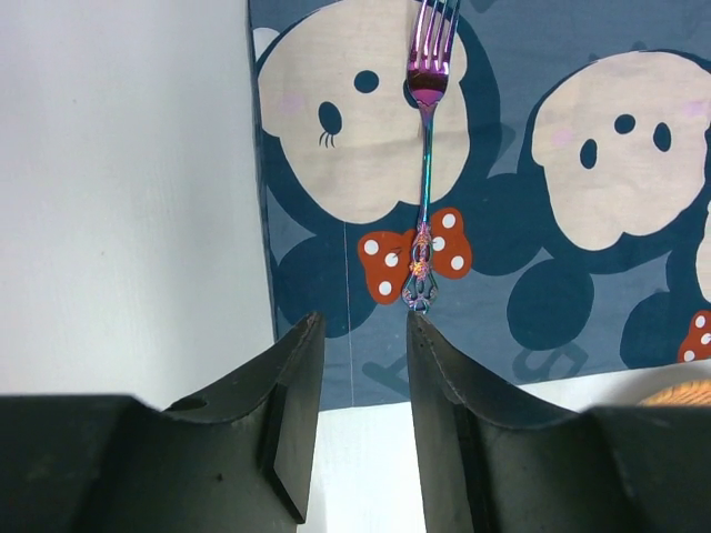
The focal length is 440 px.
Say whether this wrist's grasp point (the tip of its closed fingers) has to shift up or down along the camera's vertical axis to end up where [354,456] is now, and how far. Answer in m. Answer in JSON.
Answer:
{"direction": "down", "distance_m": 0.123}

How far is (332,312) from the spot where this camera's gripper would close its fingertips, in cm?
14.4

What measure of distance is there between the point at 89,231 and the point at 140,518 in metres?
0.261

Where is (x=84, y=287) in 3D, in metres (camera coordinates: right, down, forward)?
(-0.167, 0.012, 0.260)

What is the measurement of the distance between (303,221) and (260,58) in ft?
0.318

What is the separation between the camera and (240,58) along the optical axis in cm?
24.5

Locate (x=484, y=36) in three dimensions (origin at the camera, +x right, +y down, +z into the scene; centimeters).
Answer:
(7.6, -14.2, 26.5)

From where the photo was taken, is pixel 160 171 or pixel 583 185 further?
pixel 583 185

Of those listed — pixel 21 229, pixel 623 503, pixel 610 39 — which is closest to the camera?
pixel 623 503

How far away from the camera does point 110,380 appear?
0.907ft

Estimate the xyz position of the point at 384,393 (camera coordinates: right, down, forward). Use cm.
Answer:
(1.7, 9.2, 31.4)

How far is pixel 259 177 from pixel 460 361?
0.199m

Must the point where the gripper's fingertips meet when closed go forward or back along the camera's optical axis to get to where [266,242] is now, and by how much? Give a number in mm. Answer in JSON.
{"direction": "forward", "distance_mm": 124}

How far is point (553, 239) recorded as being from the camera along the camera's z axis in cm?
30.7

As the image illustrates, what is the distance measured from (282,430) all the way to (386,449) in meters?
0.273

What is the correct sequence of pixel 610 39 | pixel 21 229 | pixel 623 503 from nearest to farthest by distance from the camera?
1. pixel 623 503
2. pixel 21 229
3. pixel 610 39

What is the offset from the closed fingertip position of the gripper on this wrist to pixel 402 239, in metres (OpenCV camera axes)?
(0.027, -0.038, 0.139)

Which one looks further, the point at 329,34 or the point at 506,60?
the point at 506,60

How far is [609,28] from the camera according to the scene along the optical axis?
0.909ft

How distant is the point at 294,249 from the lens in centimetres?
27.7

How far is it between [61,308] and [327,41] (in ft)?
0.738

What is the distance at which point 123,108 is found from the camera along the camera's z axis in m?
0.241

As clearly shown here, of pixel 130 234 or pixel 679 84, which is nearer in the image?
pixel 130 234

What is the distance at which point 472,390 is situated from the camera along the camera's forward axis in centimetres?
8.2

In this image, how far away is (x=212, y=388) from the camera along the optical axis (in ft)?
0.276

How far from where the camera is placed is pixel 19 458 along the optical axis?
0.032 m

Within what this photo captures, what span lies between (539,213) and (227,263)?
0.697 ft
